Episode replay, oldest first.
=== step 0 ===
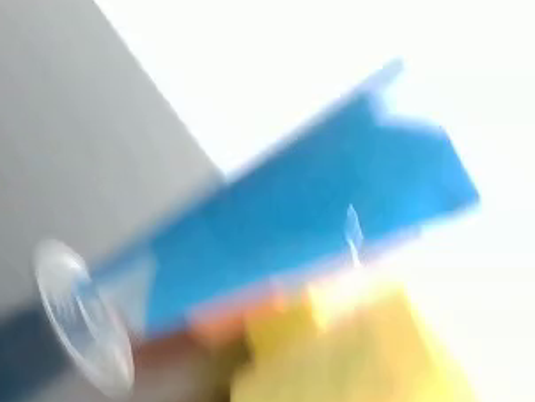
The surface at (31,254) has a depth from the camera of 33.6 cm.
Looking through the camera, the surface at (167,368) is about 39.3 cm away.
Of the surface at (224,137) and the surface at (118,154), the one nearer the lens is the surface at (118,154).
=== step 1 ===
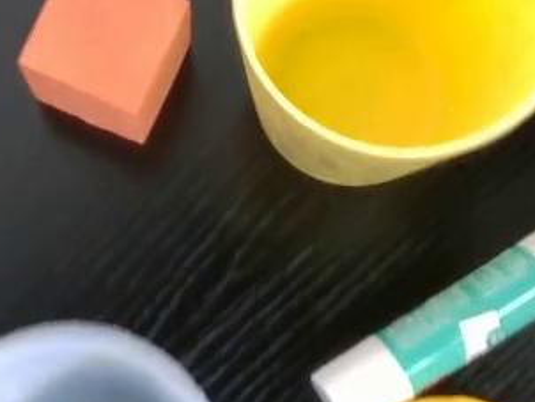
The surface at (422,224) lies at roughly 32.5 cm from the camera.
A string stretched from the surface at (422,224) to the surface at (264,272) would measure 4.9 cm.
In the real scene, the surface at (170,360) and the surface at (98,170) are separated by 6.2 cm, point to point.
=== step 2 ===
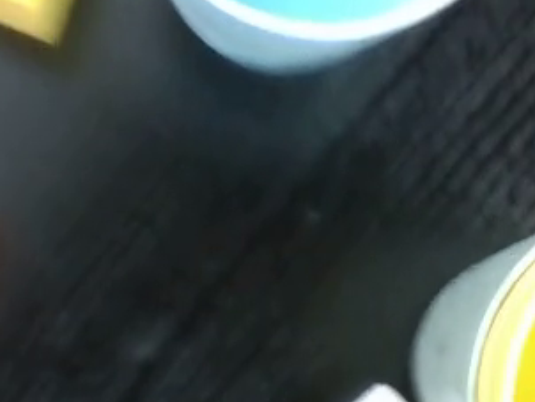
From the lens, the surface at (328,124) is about 29.3 cm away.
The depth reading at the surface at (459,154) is 29.5 cm.
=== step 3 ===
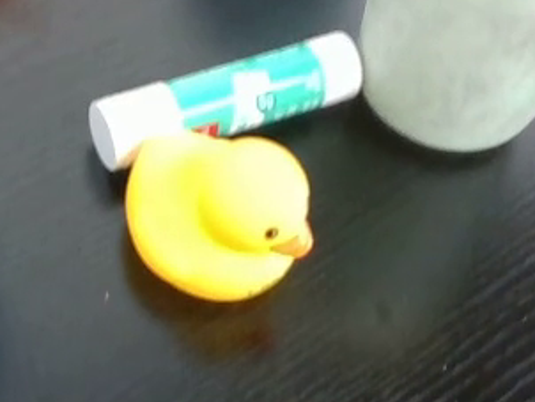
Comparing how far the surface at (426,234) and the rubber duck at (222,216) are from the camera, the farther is the surface at (426,234).
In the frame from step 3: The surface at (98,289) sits 28.9 cm from the camera.
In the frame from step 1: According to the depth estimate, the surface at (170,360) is 30.9 cm from the camera.
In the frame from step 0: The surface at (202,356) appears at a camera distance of 44.3 cm.
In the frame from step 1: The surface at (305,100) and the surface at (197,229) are 5.1 cm apart.
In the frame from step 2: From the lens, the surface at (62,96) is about 28.6 cm away.
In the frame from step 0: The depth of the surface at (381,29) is 61.6 cm.
